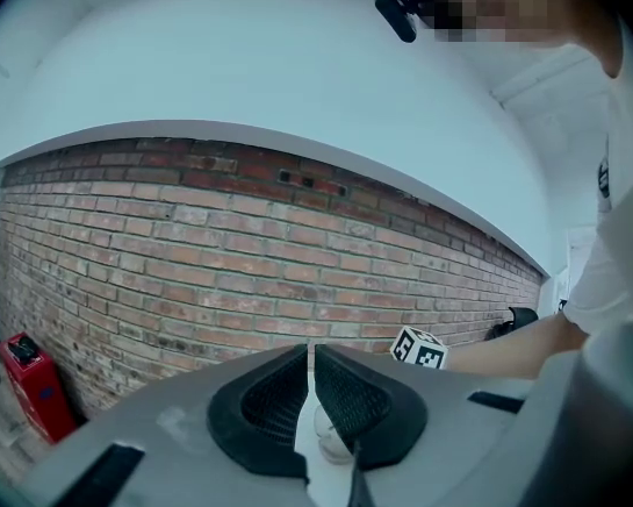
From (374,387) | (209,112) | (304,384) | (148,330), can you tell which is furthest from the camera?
(148,330)

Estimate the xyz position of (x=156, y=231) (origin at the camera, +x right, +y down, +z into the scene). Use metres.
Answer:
(-0.488, -0.071, 0.416)

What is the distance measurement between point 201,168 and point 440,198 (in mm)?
822

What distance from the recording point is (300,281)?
531mm

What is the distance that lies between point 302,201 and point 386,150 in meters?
0.30

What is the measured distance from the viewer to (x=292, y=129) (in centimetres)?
39.0

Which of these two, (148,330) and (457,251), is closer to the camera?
(148,330)

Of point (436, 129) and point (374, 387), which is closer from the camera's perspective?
point (374, 387)

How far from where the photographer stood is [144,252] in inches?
15.88

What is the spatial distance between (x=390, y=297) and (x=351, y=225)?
305 mm

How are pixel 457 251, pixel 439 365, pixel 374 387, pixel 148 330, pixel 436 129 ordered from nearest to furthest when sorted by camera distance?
1. pixel 374 387
2. pixel 439 365
3. pixel 148 330
4. pixel 436 129
5. pixel 457 251

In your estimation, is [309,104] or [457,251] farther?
[457,251]

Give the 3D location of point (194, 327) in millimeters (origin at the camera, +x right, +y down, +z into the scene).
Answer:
(-373, 226, 441)

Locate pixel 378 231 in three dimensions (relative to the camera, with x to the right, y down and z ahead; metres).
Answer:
(0.219, -0.077, 0.607)

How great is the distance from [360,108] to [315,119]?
16.5cm

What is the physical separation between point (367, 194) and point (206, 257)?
22.36 inches

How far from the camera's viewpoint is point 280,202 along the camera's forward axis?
0.52m

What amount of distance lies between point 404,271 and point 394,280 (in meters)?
0.06

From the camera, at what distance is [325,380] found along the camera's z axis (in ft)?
0.30

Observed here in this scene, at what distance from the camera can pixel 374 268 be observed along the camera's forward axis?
600 millimetres

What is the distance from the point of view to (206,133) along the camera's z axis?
0.38m

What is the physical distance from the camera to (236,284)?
0.48 meters

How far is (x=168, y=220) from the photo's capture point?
1.403ft
